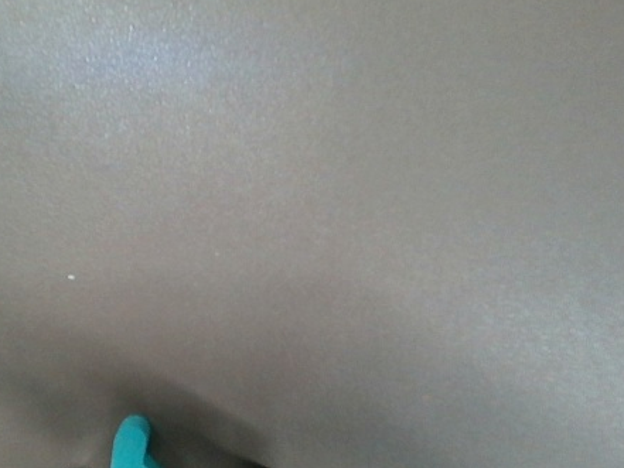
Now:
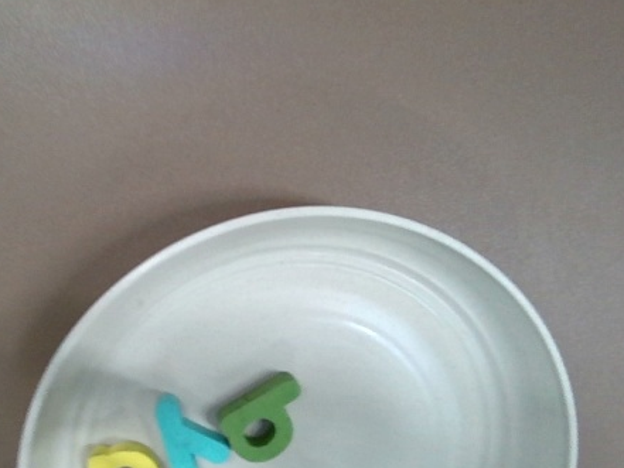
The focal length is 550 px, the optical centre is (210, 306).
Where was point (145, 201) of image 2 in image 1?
out of view
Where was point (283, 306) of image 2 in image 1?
out of view
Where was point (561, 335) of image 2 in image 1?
out of view
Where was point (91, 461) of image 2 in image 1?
out of view
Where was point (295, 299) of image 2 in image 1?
out of view
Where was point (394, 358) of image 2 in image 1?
out of view
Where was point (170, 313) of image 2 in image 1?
out of view
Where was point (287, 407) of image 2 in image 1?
out of view
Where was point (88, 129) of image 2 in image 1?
out of view
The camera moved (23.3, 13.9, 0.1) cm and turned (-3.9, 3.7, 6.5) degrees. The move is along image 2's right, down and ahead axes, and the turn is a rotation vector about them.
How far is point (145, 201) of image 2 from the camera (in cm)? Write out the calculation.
Match in image 1: out of view, so can't triangulate
Depth by eye ≈ 19.0 cm
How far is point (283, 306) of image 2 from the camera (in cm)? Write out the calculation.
Match in image 1: out of view, so can't triangulate
Depth by eye ≈ 19.6 cm
